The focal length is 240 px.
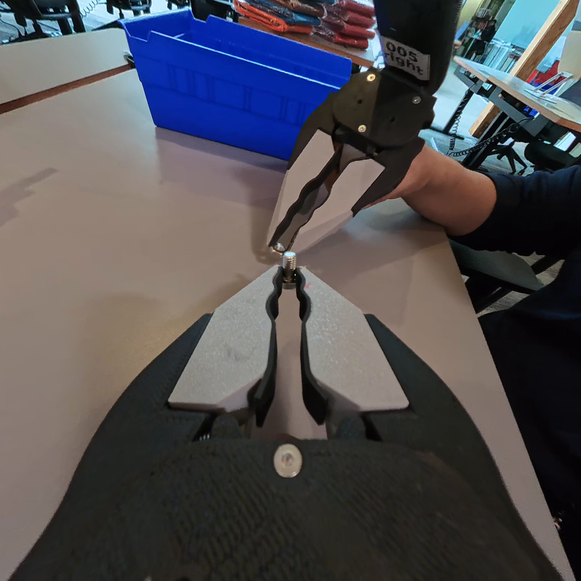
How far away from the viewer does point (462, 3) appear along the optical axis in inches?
169.90

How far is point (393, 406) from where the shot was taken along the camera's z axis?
6.4 cm

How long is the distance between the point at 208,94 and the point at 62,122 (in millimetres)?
190

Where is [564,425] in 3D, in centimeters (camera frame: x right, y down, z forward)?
(24.9, 12.2, 22.1)

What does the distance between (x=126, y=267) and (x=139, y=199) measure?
95 millimetres

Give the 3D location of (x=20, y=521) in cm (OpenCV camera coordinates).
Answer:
(-12.2, 10.5, 11.0)

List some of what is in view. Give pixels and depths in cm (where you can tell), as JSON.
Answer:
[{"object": "nut", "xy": [277, 248]}, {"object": "blue plastic bin", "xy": [232, 85], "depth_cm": 29.6}, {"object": "small silver bolt", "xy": [288, 263], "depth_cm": 13.5}, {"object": "grey table", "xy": [126, 220], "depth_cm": 23.2}]

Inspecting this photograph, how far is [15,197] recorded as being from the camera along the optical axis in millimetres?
222

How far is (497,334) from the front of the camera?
31.6 centimetres

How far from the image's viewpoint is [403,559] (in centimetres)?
3.8

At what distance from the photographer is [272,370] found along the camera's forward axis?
0.244 feet

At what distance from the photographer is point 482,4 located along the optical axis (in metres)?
4.633

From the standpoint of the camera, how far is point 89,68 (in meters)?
0.424

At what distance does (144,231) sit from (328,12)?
184.1 centimetres

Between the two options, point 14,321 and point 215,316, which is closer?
point 215,316

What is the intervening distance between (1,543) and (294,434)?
5.44 inches

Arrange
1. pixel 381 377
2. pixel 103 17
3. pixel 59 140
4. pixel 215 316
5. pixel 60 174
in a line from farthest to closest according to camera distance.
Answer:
1. pixel 103 17
2. pixel 59 140
3. pixel 60 174
4. pixel 215 316
5. pixel 381 377

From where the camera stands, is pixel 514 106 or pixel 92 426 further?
pixel 514 106
